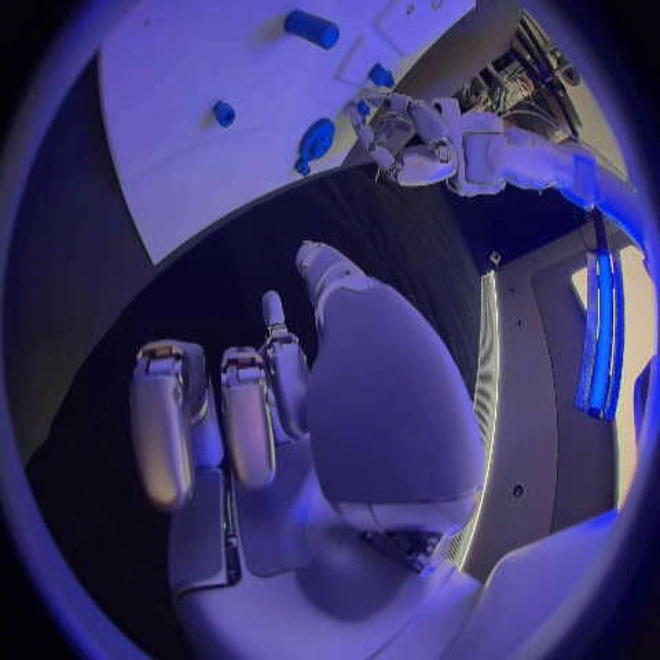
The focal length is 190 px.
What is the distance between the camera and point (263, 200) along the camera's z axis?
26.3 cm

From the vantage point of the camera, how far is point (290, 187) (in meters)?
0.301

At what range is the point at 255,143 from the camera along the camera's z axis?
150 millimetres

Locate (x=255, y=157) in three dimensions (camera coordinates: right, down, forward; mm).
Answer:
(-81, -159, 169)

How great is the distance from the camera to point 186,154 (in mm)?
97

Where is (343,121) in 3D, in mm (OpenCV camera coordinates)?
(27, -263, 221)

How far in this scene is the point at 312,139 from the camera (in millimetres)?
202

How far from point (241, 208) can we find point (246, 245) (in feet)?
0.152

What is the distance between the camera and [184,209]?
0.144m

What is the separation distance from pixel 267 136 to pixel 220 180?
6.4cm

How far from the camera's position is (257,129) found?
136 mm

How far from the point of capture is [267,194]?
259 mm

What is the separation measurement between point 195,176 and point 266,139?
8.3 centimetres

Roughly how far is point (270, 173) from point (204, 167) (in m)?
0.115

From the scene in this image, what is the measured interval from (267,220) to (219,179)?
12.6cm

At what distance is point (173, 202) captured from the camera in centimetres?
12.4

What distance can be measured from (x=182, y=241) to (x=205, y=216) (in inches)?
1.49

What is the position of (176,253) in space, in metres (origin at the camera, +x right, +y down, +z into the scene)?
(-0.189, -0.077, 0.182)
